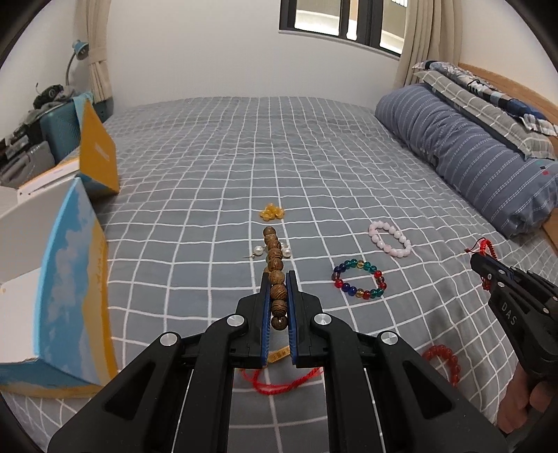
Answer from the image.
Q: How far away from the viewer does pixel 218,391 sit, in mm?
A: ~42 millimeters
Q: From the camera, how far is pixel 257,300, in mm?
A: ~90 millimeters
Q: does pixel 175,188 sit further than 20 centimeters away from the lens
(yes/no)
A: Yes
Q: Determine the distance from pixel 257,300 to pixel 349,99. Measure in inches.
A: ~49.5 inches
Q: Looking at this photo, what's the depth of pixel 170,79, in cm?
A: ~83.5 centimeters
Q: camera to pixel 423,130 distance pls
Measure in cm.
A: ~60.3 centimeters
